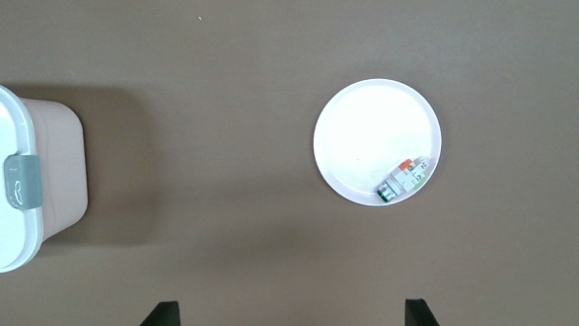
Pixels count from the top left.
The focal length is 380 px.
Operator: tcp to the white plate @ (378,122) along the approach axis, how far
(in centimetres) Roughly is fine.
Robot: 41 centimetres
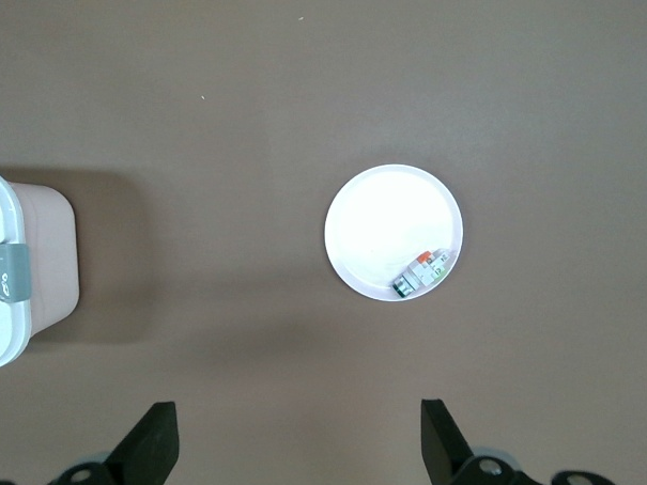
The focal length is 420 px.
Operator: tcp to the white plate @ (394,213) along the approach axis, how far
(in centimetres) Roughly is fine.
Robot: 41 centimetres
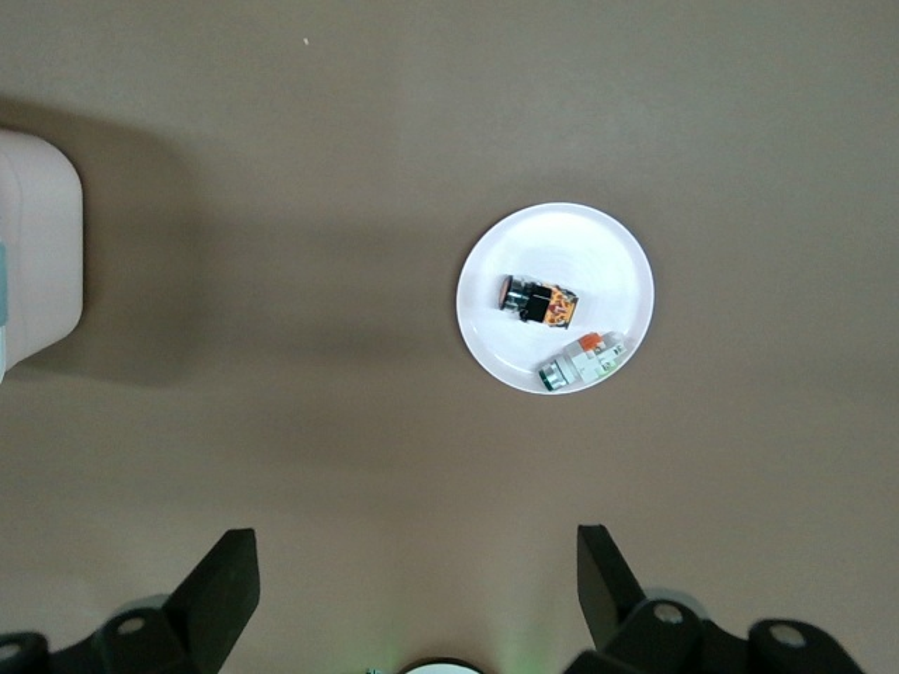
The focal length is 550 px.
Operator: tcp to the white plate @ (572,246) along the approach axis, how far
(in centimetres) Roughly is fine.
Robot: 36 centimetres
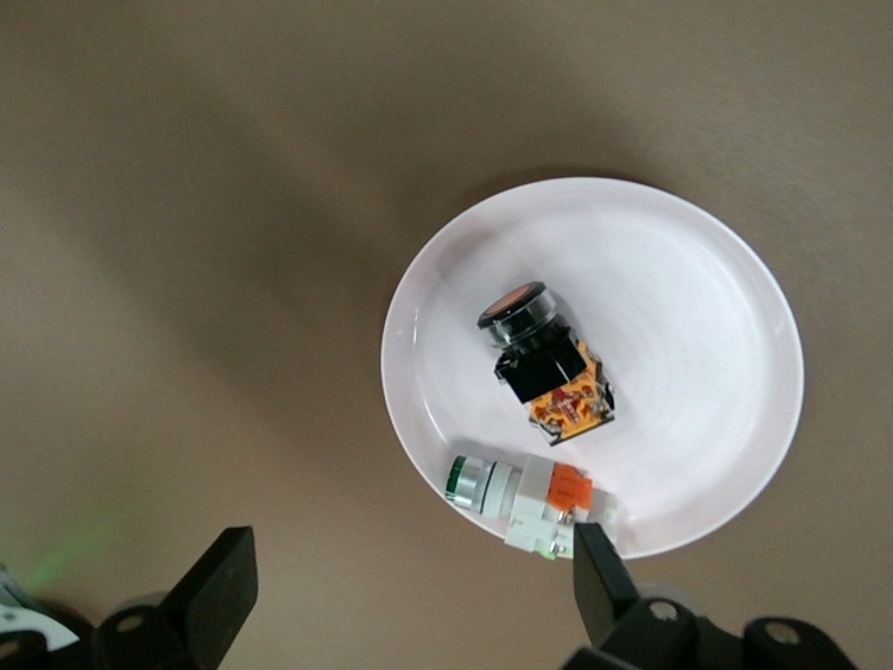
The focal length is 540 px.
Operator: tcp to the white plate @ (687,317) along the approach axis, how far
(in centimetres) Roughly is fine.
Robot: 8 centimetres
